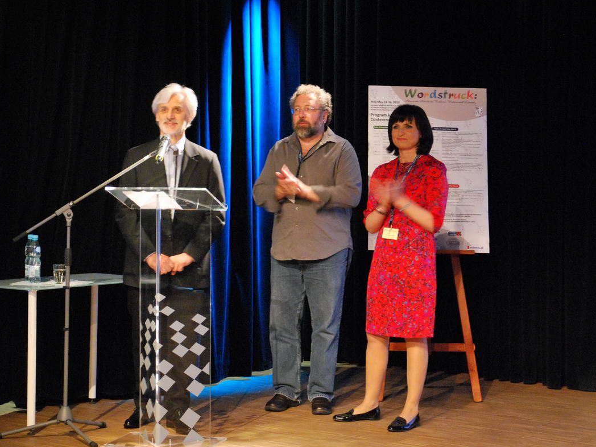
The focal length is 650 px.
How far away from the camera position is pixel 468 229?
4.22 meters

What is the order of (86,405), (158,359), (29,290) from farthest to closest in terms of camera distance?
(86,405), (29,290), (158,359)

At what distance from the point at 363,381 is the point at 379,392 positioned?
93cm

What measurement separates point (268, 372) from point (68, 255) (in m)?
2.19

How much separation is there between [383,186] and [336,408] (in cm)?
136

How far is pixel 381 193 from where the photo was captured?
3.27 m

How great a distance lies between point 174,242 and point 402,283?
119 centimetres

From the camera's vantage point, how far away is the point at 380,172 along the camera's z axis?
3.55 metres

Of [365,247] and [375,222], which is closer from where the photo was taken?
[375,222]

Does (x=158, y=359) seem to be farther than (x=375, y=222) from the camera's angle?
No

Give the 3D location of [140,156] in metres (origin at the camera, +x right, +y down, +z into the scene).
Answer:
(-0.83, -0.35, 3.43)

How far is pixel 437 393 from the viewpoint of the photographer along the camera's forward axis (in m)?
4.17

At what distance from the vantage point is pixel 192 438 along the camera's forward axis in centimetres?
280

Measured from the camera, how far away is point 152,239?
281cm

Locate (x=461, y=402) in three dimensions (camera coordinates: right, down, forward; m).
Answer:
(0.99, 1.09, 3.94)

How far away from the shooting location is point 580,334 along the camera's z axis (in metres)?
4.37

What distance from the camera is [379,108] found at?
4.30 m

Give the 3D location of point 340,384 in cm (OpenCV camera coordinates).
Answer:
(29, 109, 440)

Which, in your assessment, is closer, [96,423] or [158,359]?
[158,359]

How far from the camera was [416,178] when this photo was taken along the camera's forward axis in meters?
3.35

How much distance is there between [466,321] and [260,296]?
4.99 feet

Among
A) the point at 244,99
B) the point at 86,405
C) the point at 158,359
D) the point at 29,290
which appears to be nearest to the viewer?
the point at 158,359

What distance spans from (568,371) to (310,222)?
2.13 metres
